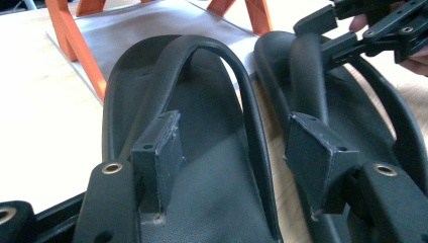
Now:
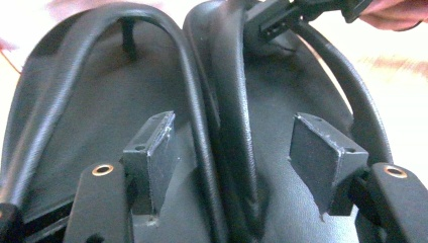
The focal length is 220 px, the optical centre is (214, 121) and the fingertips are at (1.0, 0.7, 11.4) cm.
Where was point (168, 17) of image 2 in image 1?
[229, 49]
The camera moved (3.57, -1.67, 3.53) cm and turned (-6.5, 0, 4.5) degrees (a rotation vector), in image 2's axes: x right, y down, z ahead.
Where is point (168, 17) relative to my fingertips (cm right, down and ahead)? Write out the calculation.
In image 1: (229, 49)
Lens distortion: small
Corrected for the turn = (229, 49) rotated by (6.5, 0, -4.5) degrees = (223, 19)
Disparity in x = 223 - 168 = 55 px
Pixels from centre = 223 - 214 = 9 px
Depth = (focal length * move right - pixels from centre * move ahead) / disparity = (220 * 3.57 - 9 * 3.53) / 55 = (785.4 - 31.77) / 55 = 753.63 / 55 = 13.7 cm
Right of the camera = (x - centre x) * depth / focal length = (168 - 214) * 13.7 / 220 = -2.9 cm
Down from the camera = (y - centre y) * depth / focal length = (17 - 121) * 13.7 / 220 = -6.5 cm
Offset = (right, down, depth) - fingertips = (-2.9, -6.5, 13.7) - (1.0, 0.7, 11.4) = (-3.9, -7.2, 2.3) cm
Between the fingers? no
